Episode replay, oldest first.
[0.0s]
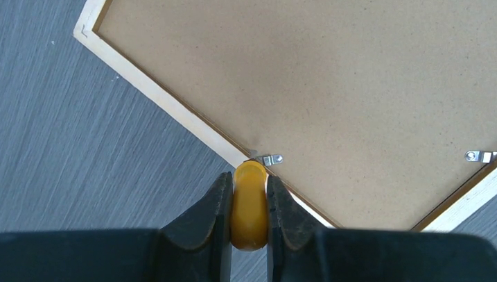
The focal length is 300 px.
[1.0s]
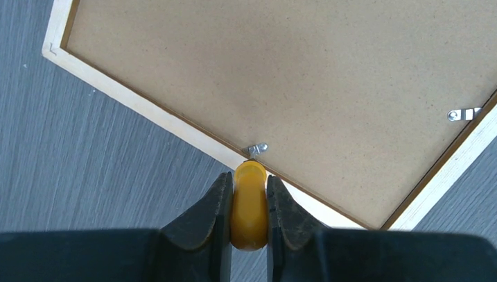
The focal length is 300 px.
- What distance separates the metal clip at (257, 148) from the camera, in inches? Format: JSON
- {"value_in": 9.6}
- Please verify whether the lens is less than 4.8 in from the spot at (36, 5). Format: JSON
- {"value": false}
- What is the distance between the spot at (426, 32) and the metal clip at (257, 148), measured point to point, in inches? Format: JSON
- {"value_in": 5.7}
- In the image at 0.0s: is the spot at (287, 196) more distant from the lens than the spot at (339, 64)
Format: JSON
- {"value": false}
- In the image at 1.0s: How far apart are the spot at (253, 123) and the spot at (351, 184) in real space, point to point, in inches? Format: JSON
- {"value_in": 3.7}
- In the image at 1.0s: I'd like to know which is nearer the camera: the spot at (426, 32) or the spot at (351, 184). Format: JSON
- {"value": "spot at (426, 32)"}
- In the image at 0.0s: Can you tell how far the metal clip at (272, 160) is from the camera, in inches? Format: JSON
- {"value_in": 9.7}
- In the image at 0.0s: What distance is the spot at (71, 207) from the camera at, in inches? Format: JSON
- {"value_in": 12.8}
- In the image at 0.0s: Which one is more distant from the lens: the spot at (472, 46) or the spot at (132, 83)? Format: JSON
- {"value": "spot at (132, 83)"}
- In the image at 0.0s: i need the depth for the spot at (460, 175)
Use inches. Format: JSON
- {"value_in": 8.5}
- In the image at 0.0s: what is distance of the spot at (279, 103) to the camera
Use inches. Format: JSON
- {"value_in": 9.3}
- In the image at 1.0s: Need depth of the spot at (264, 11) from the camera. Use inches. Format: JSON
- {"value_in": 8.6}
